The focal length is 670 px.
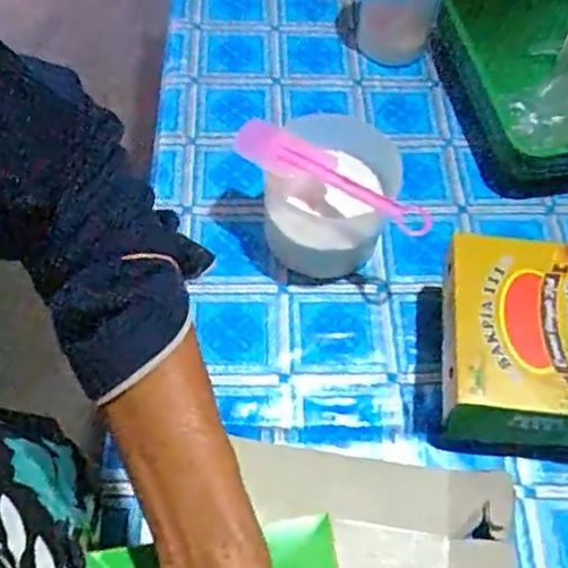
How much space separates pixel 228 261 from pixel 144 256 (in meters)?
0.37

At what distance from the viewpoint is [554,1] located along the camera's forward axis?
2.626ft

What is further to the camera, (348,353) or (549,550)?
(348,353)

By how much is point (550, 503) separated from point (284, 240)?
1.142 feet

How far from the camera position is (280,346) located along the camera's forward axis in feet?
2.12

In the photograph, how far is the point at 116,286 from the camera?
333 millimetres

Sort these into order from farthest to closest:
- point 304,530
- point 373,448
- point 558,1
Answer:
1. point 558,1
2. point 373,448
3. point 304,530

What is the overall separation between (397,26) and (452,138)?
0.561 feet

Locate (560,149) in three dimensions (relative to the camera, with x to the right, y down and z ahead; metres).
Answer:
(0.300, -0.146, 0.720)

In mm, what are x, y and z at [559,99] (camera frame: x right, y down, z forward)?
(304, -204, 730)

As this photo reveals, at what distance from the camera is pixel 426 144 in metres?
0.78

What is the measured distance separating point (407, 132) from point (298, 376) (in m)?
0.34

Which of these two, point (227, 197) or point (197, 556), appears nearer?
point (197, 556)

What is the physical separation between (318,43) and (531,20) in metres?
0.26

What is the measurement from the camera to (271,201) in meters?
0.61

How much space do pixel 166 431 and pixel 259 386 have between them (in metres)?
0.31

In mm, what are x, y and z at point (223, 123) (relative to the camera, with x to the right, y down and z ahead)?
(-72, -193, 798)

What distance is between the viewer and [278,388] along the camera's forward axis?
2.046 feet

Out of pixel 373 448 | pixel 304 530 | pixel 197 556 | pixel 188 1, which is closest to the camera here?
pixel 197 556

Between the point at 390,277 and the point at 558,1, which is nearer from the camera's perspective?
the point at 390,277

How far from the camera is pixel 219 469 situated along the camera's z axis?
313 mm

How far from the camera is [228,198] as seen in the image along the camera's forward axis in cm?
71.3

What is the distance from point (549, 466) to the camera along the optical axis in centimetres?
56.3
